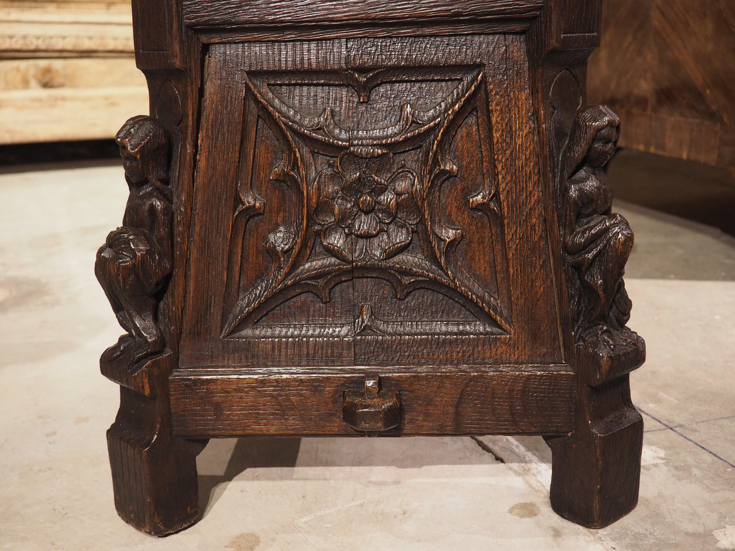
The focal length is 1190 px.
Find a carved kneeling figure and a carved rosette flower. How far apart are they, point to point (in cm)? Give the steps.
Carved kneeling figure: pixel (139, 241), depth ~ 87.6 cm
Carved rosette flower: pixel (365, 206), depth ~ 88.5 cm
Gap across the image ~ 16.9 cm
Depth gap = 88.5 - 87.6 = 0.9 cm
Straight-line distance = sqrt(gap across the image**2 + depth gap**2) = sqrt(16.9**2 + 0.9**2) = 16.9 cm
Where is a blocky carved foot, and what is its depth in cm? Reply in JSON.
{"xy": [600, 441], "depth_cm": 88.5}
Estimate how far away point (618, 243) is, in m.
0.86
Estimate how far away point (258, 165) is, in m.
0.89
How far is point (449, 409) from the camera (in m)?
0.90
